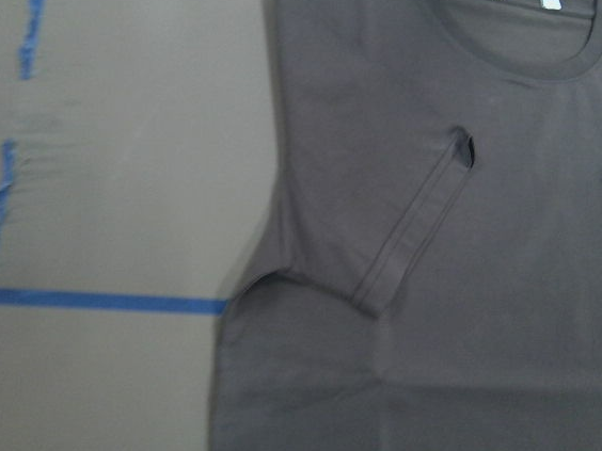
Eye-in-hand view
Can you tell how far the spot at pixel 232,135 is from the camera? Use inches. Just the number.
13.7

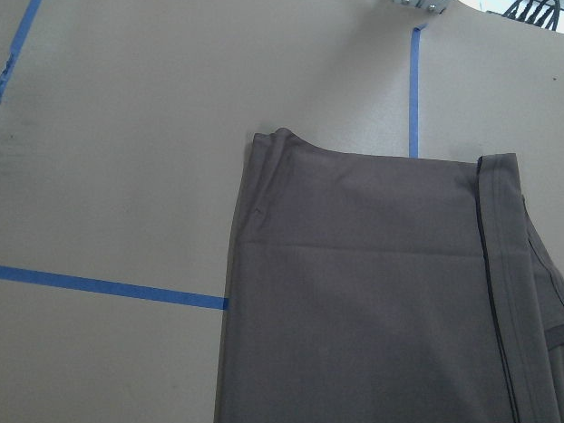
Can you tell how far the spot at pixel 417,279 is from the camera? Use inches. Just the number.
15.4

